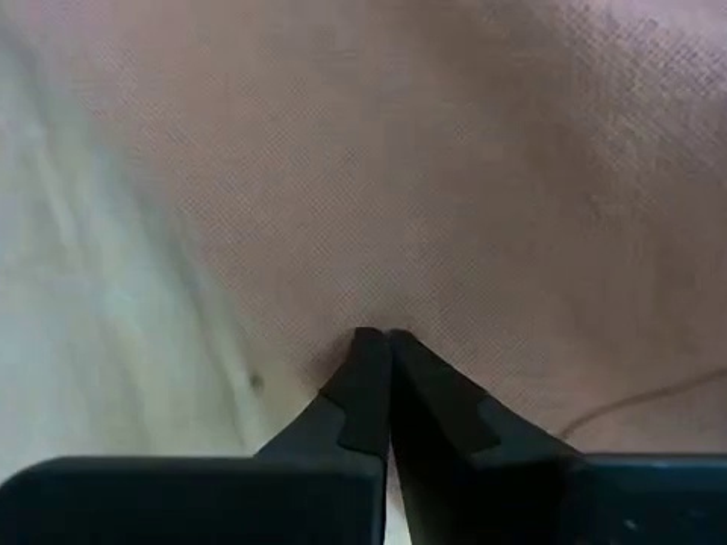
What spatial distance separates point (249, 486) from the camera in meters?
0.034

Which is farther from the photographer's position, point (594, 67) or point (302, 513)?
point (594, 67)

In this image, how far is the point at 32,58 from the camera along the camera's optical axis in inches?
4.14

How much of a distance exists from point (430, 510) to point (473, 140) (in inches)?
2.81

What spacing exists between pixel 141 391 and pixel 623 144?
115 millimetres

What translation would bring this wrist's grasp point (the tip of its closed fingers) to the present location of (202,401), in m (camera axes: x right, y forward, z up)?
(-0.044, 0.000, -0.011)

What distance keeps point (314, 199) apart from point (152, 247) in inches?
1.49

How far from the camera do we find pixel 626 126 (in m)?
0.098

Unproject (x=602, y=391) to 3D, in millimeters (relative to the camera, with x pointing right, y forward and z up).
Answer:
(51, 107, -26)

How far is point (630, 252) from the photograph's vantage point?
0.103 meters

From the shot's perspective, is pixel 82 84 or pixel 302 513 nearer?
pixel 302 513

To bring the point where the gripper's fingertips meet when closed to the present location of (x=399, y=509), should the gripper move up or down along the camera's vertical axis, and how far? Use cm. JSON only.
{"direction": "down", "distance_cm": 3.3}

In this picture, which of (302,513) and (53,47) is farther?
(53,47)

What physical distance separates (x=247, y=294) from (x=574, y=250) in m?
0.070

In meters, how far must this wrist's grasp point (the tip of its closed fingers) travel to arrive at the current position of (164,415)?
0.055

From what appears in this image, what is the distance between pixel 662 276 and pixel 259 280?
0.084m

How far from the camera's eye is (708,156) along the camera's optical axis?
97 millimetres

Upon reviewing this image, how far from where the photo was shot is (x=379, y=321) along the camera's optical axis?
107 millimetres

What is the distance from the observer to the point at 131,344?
10.9 centimetres

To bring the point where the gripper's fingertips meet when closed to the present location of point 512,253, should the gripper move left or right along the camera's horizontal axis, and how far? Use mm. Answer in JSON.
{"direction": "right", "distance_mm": 24}

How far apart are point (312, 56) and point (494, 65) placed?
38mm

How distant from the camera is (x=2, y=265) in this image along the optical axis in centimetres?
10.7

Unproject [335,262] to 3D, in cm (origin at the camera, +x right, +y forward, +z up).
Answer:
(-0.6, 10.5, 0.2)

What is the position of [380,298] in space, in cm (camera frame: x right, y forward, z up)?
(0.4, 10.6, -0.6)

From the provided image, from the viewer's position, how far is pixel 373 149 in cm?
10.5
